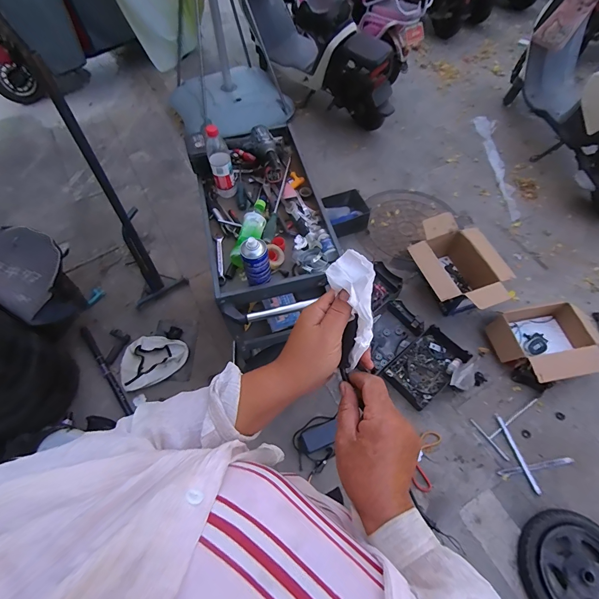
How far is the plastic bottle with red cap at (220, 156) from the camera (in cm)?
102.6
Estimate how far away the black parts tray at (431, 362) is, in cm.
145.9
